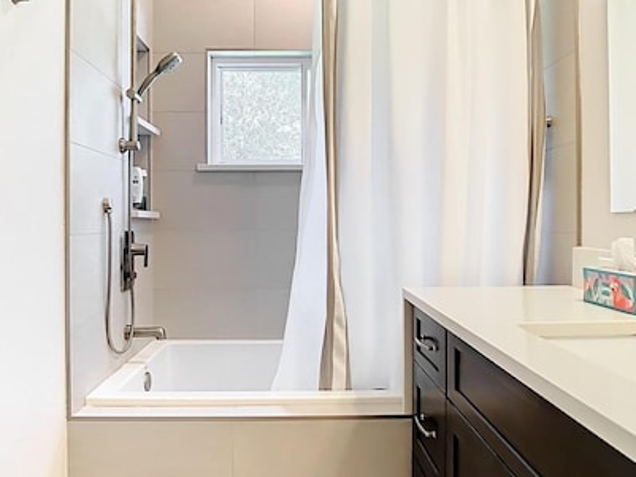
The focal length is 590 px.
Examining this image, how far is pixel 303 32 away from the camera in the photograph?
2913 mm

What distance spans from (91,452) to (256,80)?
6.48ft

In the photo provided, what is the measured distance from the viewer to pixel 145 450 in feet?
6.05

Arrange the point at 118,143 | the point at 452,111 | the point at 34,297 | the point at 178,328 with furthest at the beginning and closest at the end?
the point at 178,328 > the point at 118,143 > the point at 452,111 > the point at 34,297

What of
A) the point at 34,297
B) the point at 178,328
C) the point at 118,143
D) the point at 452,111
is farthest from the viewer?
the point at 178,328

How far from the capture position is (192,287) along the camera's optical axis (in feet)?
9.68

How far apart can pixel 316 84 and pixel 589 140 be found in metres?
0.90

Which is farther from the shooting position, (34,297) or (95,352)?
(95,352)

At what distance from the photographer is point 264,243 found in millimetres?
2973

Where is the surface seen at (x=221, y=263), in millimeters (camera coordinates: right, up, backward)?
(-488, -126, -2960)

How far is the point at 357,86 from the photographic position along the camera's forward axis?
1.94 meters

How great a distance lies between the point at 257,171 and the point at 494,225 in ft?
4.38

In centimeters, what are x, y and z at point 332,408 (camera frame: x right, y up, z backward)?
(4, -54, -189)

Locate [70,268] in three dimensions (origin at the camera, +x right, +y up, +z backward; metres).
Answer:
(-0.78, -0.09, -1.85)

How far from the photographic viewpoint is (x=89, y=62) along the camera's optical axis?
201 cm

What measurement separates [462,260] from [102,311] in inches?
51.7

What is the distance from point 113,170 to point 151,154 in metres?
0.63

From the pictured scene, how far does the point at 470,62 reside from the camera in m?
2.00

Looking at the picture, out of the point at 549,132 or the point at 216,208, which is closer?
the point at 549,132

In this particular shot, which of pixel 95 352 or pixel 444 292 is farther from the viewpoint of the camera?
pixel 95 352

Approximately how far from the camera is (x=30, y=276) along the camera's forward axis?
1595 mm

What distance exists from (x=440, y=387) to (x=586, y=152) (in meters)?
0.94

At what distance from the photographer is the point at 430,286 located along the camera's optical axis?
2.00 m
